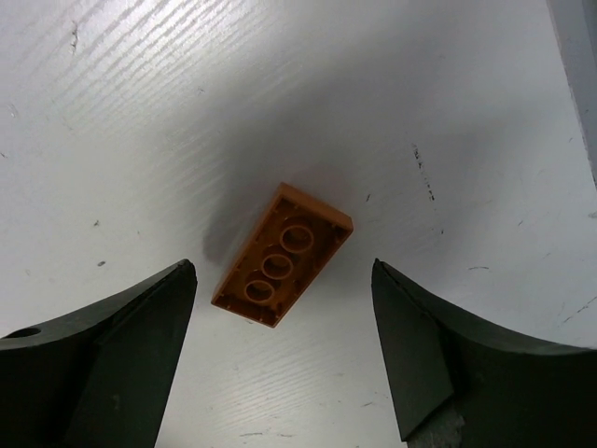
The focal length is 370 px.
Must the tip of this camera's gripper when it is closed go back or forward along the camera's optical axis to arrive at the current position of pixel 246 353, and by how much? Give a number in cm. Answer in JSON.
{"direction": "forward", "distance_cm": 5.0}

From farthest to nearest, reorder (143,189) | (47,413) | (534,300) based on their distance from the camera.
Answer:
(534,300), (143,189), (47,413)

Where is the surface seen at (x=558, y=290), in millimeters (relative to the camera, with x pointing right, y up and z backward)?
(126, -30, -175)

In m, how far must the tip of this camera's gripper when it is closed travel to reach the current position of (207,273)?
0.04

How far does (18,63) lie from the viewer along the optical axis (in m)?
0.12

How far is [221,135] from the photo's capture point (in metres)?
0.13

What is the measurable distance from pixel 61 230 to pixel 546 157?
0.20 meters

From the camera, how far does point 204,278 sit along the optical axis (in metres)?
0.17

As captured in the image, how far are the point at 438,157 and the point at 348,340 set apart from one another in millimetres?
107

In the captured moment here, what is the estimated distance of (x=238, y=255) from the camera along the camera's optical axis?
151 mm

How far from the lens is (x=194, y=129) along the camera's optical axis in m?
0.13

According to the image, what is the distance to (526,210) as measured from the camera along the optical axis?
15.0cm

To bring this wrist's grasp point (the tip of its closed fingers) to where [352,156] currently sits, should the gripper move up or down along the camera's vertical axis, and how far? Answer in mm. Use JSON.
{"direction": "up", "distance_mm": 44}

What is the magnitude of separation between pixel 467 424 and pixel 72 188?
15.1cm

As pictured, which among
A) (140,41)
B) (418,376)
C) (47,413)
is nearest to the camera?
(47,413)

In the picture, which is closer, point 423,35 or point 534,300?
point 423,35

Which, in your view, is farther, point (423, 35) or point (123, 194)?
point (123, 194)

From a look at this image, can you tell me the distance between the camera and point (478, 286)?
0.17 metres

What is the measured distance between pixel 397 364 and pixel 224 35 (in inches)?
4.53

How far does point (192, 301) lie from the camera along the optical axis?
0.473ft

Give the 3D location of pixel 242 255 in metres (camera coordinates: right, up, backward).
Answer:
(-0.022, -0.010, -0.146)

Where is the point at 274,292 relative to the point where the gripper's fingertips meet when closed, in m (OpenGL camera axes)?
(-0.004, -0.011, -0.008)

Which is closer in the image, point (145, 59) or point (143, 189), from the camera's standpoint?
point (145, 59)

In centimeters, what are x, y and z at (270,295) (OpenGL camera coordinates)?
(-1.2, -2.8, -15.8)

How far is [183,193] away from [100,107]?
0.04 m

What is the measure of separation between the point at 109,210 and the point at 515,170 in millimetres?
161

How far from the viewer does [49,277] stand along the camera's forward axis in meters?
0.17
